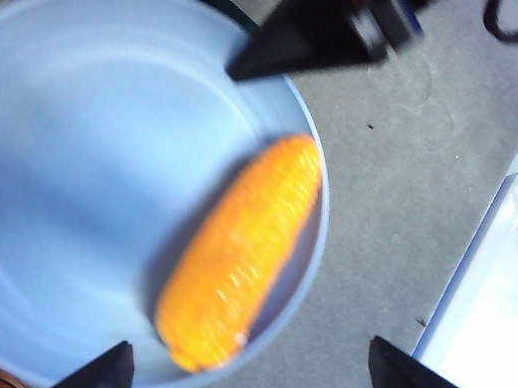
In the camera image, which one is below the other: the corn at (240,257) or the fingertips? the fingertips
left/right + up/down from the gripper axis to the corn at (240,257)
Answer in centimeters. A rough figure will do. 1 centimeter to the left, then 2 centimeters down
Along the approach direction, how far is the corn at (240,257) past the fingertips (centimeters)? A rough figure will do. 12 centimeters
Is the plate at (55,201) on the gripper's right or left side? left
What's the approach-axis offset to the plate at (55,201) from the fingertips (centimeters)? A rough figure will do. 13 centimeters
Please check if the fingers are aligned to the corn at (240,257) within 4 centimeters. yes
